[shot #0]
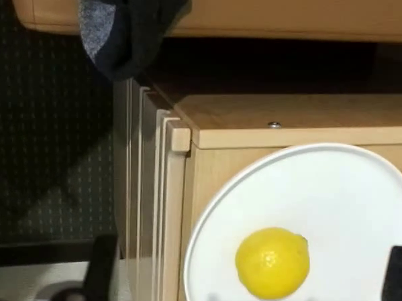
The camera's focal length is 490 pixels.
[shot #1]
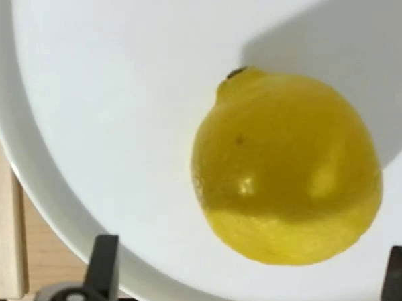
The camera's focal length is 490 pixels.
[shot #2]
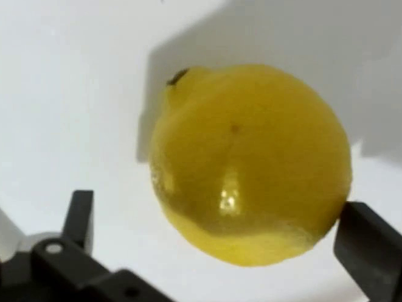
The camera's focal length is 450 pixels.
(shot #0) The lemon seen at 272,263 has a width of 7 centimetres.
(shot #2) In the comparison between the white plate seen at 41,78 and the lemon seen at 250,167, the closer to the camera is the lemon.
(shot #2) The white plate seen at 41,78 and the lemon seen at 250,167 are 9 centimetres apart.
